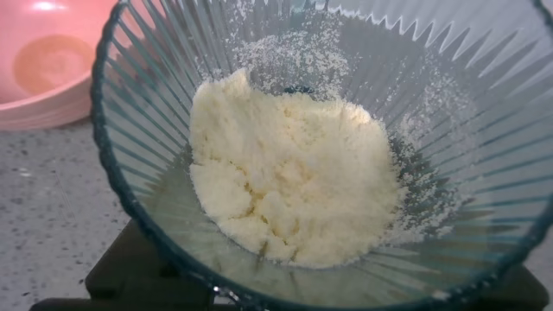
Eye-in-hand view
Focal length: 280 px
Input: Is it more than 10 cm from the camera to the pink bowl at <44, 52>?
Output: yes
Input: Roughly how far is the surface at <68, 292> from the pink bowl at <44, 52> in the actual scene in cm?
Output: 17.2
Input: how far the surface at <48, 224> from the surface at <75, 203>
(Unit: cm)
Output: 1.9
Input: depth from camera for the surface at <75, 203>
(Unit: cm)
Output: 18.2
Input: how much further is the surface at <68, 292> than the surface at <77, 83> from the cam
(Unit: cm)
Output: 2.9
